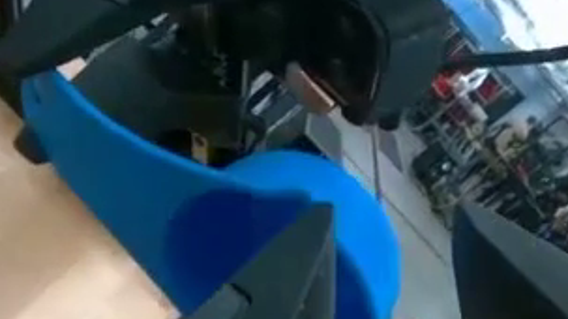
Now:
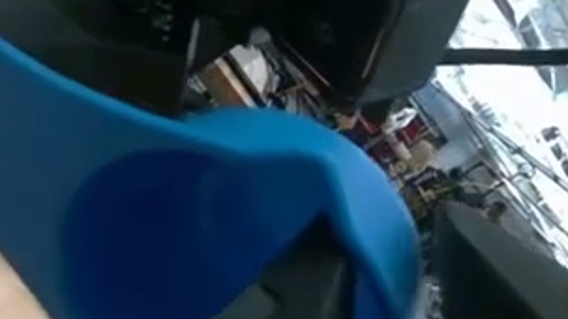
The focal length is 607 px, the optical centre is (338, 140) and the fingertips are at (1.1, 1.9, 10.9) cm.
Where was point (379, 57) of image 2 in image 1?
[379, 85]
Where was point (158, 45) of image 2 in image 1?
[217, 90]
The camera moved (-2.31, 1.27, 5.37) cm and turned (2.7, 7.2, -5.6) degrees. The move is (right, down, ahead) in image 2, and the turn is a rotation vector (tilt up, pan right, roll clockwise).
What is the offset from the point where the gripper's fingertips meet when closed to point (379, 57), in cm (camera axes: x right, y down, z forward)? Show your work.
Same point in image 1: (379, 85)
Lens distortion: small
Without the rotation = (379, 85) rotated by (-2.7, -7.2, 5.6) degrees = (306, 114)
Parallax in x = 306 - 379 = -73 px
Pixels from centre = 306 - 338 = -32 px
Depth = (focal length · move right - pixels from centre · move ahead) / parallax = (607 · (-2.31) - (-32) · 5.37) / (-73) = (-1402.17 - (-171.84)) / (-73) = -1230.33 / (-73) = 16.9 cm
Right of the camera = (x - centre x) · depth / focal length = (379 - 338) · 16.9 / 607 = 1.1 cm
Down from the camera = (y - centre y) · depth / focal length = (57 - 140) · 16.9 / 607 = -2.3 cm
From the fingertips = (right, down, depth) - fingertips = (1.1, -2.3, 16.9) - (1.1, 1.9, 10.9) = (0.0, -4.2, 6.0) cm
Between the fingers? no
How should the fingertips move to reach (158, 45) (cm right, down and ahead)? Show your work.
Same point in image 1: (217, 90)
Lens distortion: small
Without the rotation = (217, 90) rotated by (-2.7, -7.2, 5.6) degrees = (140, 102)
Parallax in y = 102 - 45 = 57 px
Pixels from centre = 102 - 140 = -38 px
Depth = (focal length · move down - pixels from centre · move ahead) / parallax = (607 · 1.27 - (-38) · 5.37) / 57 = (770.89 - (-204.06)) / 57 = 974.95 / 57 = 17.1 cm
Right of the camera = (x - centre x) · depth / focal length = (158 - 338) · 17.1 / 607 = -5.1 cm
Down from the camera = (y - centre y) · depth / focal length = (45 - 140) · 17.1 / 607 = -2.7 cm
From the fingertips = (right, down, depth) - fingertips = (-5.1, -2.7, 17.1) - (1.1, 1.9, 10.9) = (-6.2, -4.6, 6.2) cm
Between the fingers? no
